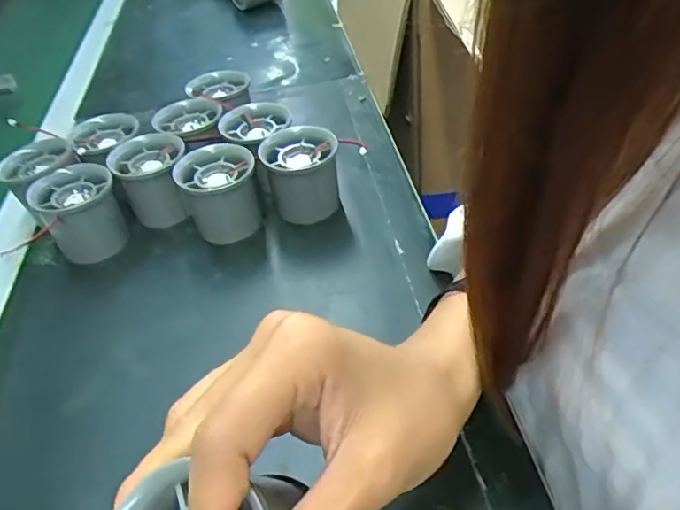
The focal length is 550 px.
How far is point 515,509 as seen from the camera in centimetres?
24.9

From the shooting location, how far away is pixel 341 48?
669 mm

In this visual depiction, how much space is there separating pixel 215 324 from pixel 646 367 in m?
0.266

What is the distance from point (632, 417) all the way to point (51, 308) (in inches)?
13.93

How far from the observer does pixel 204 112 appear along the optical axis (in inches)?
18.10

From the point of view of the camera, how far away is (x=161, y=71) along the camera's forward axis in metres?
0.674

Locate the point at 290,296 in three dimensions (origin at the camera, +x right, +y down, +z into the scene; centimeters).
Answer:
(-3.3, 2.7, 36.8)

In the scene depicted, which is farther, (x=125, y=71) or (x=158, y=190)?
(x=125, y=71)

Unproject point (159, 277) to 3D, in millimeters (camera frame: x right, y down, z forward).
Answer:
(-127, 16, 390)

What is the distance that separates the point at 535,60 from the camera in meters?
0.130

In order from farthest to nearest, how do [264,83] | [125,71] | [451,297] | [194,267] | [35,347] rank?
[125,71] → [264,83] → [194,267] → [35,347] → [451,297]

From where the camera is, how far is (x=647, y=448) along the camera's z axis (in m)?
0.149

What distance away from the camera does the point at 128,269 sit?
0.396 m

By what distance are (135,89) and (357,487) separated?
588mm

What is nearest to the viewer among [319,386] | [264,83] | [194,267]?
[319,386]

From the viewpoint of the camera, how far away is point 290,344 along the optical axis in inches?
6.63

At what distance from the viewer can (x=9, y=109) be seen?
2.037 feet

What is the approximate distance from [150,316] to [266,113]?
0.190 meters

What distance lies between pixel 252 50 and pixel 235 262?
15.52 inches

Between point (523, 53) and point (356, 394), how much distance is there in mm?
109

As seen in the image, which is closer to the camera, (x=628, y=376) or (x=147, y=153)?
(x=628, y=376)

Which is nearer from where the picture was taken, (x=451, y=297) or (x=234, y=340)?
(x=451, y=297)

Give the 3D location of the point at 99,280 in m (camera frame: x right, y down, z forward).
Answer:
(-0.169, 0.018, 0.389)
